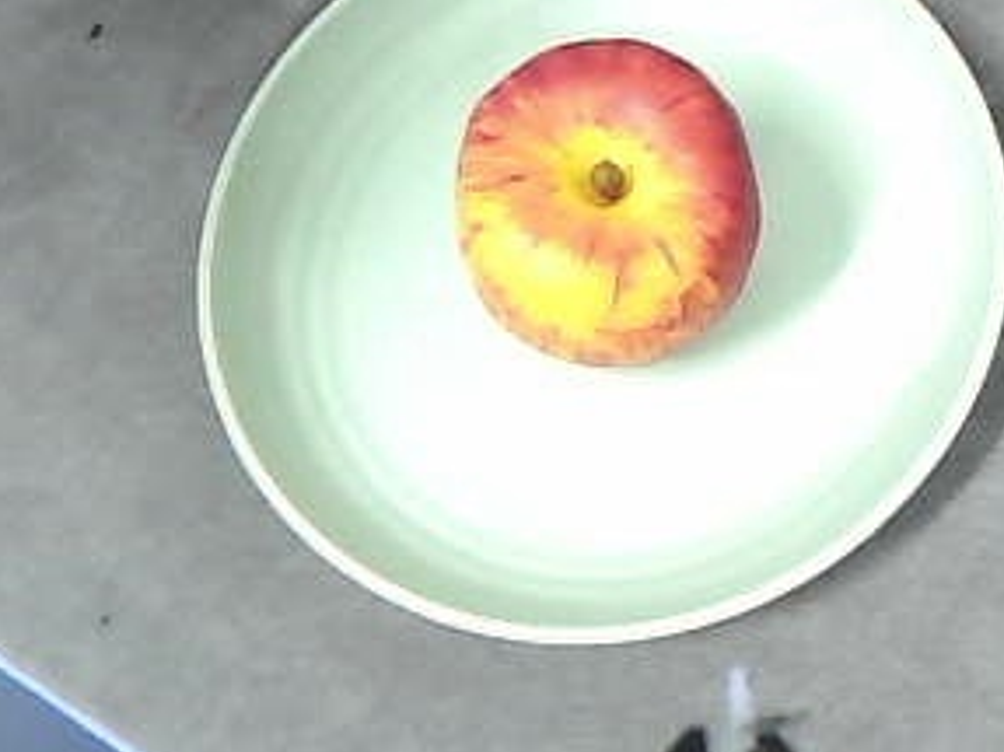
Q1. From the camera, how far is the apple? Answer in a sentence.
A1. The apple is at a depth of 0.349 m.

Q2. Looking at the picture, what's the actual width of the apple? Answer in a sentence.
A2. For the apple, the width is 0.066 m.

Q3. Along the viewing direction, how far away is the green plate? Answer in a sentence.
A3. Measured from the camera, the green plate is 0.391 m away.

